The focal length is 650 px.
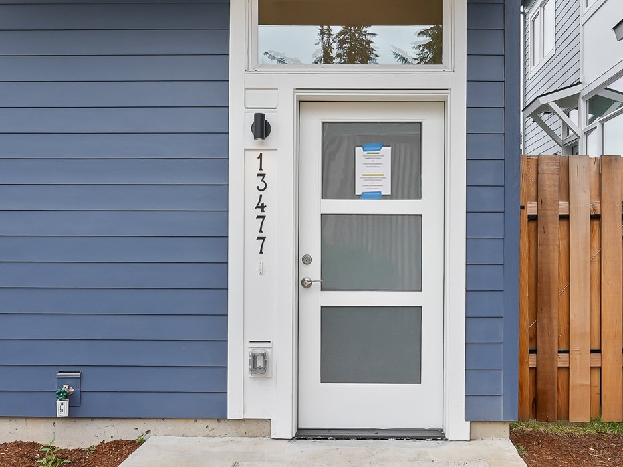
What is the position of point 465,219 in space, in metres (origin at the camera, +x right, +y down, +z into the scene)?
(0.85, -0.08, 3.46)

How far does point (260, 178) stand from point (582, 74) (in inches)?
242

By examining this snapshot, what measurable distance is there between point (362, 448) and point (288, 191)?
143 cm

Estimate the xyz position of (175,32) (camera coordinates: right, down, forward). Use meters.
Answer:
(-0.74, -1.11, 3.67)

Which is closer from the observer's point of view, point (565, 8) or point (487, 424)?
point (487, 424)

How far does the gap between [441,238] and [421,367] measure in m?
0.73

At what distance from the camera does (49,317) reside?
3.74 m

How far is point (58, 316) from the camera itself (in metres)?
3.73

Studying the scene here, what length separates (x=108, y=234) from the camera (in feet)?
12.2

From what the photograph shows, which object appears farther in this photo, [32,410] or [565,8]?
[565,8]

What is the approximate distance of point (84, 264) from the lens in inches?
147

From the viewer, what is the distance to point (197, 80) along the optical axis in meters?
3.65

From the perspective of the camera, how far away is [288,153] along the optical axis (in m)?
3.56

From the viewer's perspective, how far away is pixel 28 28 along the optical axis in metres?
3.77

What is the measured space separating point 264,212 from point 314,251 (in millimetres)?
353

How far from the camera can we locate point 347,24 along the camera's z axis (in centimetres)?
361

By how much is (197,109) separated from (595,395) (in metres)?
2.90

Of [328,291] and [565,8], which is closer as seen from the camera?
[328,291]

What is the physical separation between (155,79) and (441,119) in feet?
5.26

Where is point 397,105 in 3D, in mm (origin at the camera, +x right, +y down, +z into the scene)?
(492, -718, 3589)

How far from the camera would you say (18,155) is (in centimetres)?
376
